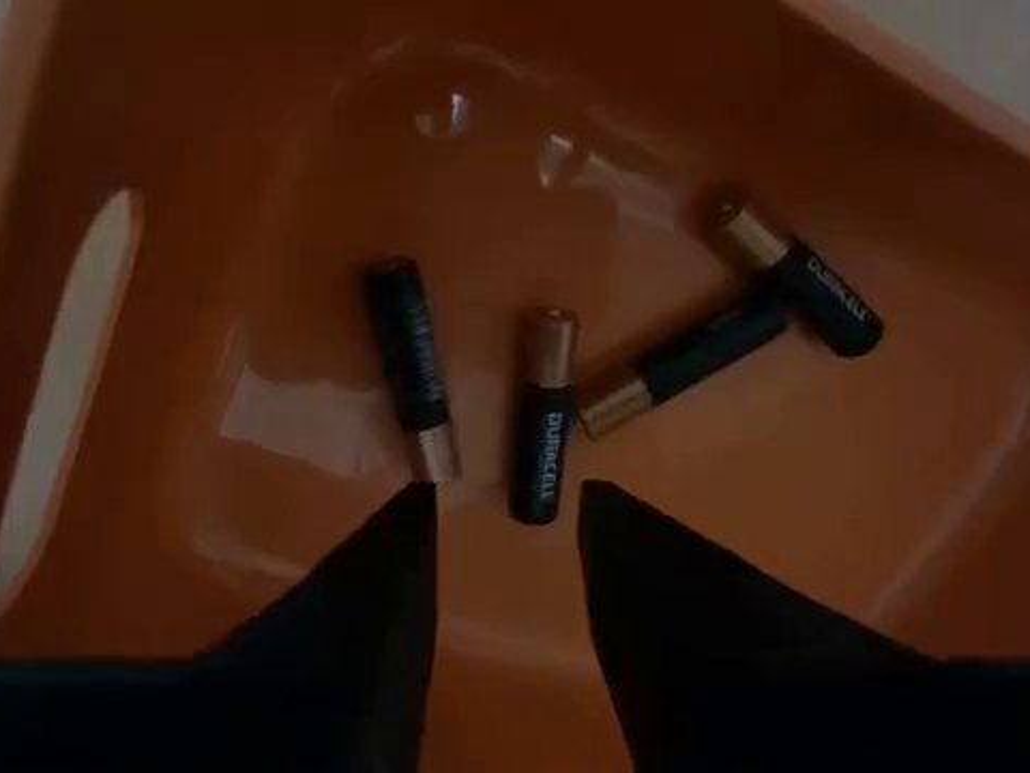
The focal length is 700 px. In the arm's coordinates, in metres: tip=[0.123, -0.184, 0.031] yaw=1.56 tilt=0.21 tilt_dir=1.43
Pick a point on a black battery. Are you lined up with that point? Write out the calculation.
Black battery: pixel (539, 443)
Going straight down, the gripper lands at: (458, 433)
Error right in the picture ≈ 0.015 m
Error up in the picture ≈ -0.001 m
Picture right, in the arm's axes = (cos(yaw), sin(yaw)) = (cos(1.56), sin(1.56)) = (0.011, 1.000)
Picture up, in the arm's axes = (-sin(yaw), cos(yaw)) = (-1.000, 0.011)
Move = error right × picture right + error up × picture up = 0.015 × (0.011, 1.000) + (-0.001) × (-1.000, 0.011) = (0.001, 0.015) m
Target = tip + move = (0.123, -0.184) + (0.001, 0.015) = (0.124, -0.169) m
Distance to move = √(0.001² + 0.015²) = 0.015 m
Lined up (within 0.02 m)? 0.015 < 0.02, so yes
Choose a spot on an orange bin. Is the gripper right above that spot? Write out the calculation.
Orange bin: pixel (947, 537)
Going straight down, the gripper lands at: (458, 433)
Error right in the picture ≈ 0.116 m
Error up in the picture ≈ -0.033 m
Picture right, in the arm's axes = (cos(yaw), sin(yaw)) = (cos(1.56), sin(1.56)) = (0.011, 1.000)
Picture up, in the arm's axes = (-sin(yaw), cos(yaw)) = (-1.000, 0.011)
Move = error right × picture right + error up × picture up = 0.116 × (0.011, 1.000) + (-0.033) × (-1.000, 0.011) = (0.034, 0.116) m
Target = tip + move = (0.123, -0.184) + (0.034, 0.116) = (0.157, -0.068) m
Distance to move = √(0.034² + 0.116²) = 0.121 m
Lined up (within 0.02 m)? 0.121 ≥ 0.02, so no
